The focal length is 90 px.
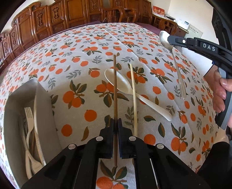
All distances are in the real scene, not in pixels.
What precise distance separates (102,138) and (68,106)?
10.4 centimetres

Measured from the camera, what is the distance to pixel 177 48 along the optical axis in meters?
1.143

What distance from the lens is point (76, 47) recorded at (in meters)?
0.250

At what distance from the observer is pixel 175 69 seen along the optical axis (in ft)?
0.753

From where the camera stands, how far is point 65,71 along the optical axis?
19.0 cm

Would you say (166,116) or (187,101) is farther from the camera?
(187,101)

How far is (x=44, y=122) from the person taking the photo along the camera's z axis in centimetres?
9.6

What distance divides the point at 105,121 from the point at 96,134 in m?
0.027

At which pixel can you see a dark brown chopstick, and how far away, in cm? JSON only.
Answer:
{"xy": [115, 90], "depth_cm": 15.9}

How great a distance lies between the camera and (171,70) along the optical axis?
8.74 inches

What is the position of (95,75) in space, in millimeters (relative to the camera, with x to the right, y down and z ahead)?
(-45, -52, 187)

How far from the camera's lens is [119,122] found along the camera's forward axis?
111 millimetres

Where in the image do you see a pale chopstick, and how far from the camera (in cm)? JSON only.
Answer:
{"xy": [134, 95], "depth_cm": 16.3}

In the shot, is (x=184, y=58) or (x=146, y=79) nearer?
(x=146, y=79)

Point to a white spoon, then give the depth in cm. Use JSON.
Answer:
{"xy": [123, 85], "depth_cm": 17.1}

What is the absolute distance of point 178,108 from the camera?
0.161 meters

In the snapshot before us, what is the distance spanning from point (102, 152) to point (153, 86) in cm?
16.8

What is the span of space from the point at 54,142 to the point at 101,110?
9.6 centimetres

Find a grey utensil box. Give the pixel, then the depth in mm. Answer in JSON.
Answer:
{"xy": [43, 104], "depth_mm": 108}

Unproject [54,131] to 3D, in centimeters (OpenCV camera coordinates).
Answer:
(-10.1, 5.5, 11.5)

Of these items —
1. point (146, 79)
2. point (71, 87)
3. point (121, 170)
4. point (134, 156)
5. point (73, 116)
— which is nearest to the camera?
point (134, 156)
